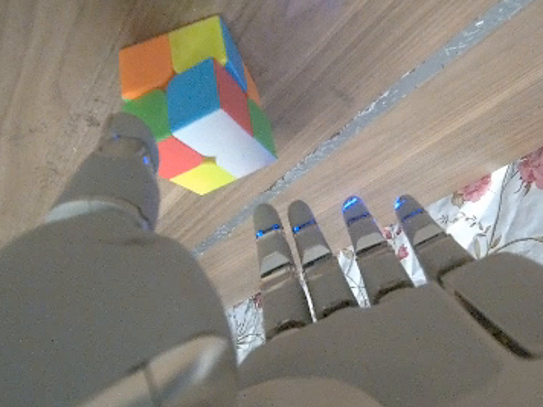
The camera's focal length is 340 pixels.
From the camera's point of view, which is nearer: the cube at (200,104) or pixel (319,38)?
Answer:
cube at (200,104)
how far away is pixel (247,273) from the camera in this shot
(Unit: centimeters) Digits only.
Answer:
55.9
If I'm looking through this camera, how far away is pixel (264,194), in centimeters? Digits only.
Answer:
32.6
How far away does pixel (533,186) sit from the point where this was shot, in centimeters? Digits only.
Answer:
36.0
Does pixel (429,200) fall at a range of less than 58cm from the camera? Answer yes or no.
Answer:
yes
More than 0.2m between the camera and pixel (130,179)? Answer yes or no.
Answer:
no
